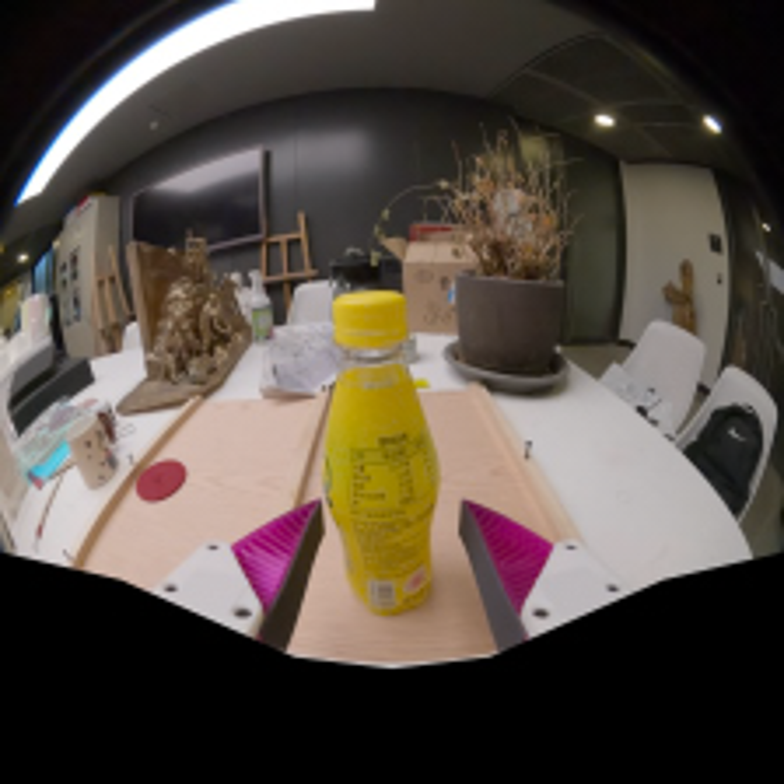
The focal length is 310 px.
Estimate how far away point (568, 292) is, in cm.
284.7
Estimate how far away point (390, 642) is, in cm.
16.8
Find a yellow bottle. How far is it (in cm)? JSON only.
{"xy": [383, 474], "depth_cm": 13.2}
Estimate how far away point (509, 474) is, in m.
0.340
